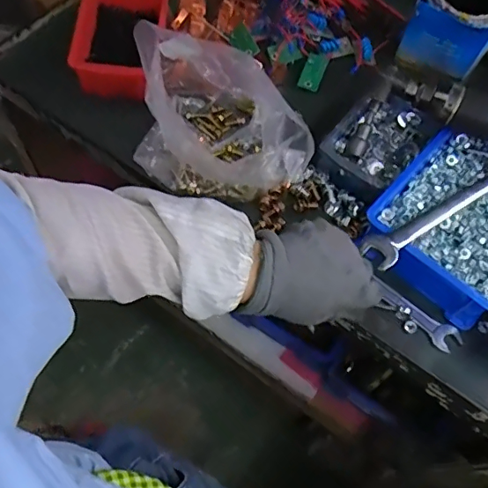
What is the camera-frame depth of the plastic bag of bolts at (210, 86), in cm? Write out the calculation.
Opposite edges: (133, 154), (313, 154)
Real size across the line of sight ≈ 18.5 cm
Size in pixels = 313 - 133 = 180 px
Focal length ≈ 510 px
Depth = focal length · real size / size in pixels = 510 · 18.5 / 180 = 52.4 cm
